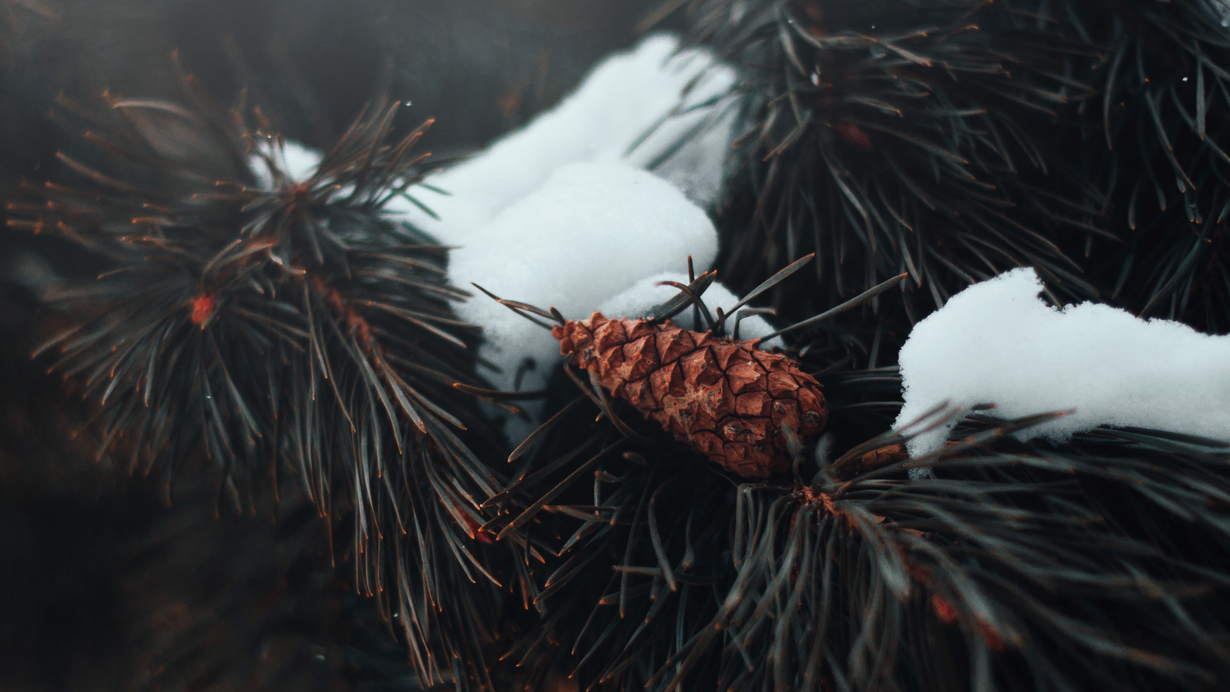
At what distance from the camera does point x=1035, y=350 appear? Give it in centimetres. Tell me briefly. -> The camera is 12.5 centimeters from point x=1035, y=350.
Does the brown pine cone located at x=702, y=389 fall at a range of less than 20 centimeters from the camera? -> Yep.
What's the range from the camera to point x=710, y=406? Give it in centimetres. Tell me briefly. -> Maybe 13.5 centimeters.
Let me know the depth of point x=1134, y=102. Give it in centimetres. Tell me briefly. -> Roughly 15.9 centimeters from the viewpoint.
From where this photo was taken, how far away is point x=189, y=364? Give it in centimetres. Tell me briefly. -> Roughly 16.7 centimeters from the viewpoint.
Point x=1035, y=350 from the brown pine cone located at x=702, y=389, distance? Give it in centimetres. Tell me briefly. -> That's roughly 5.5 centimeters.
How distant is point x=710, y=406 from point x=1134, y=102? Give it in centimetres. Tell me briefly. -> Just about 11.6 centimeters.
